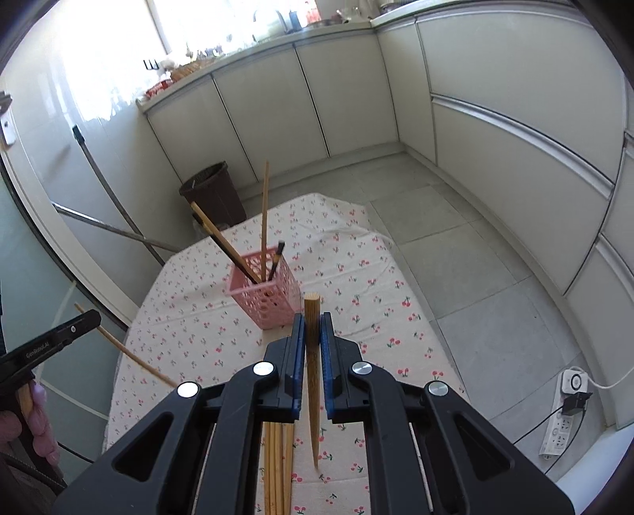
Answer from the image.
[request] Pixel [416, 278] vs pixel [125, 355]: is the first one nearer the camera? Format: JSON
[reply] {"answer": false}
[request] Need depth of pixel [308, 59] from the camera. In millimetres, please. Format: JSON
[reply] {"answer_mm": 832}
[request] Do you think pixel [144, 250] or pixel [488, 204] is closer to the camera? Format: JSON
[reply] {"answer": "pixel [488, 204]"}
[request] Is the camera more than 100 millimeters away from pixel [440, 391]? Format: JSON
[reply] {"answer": false}
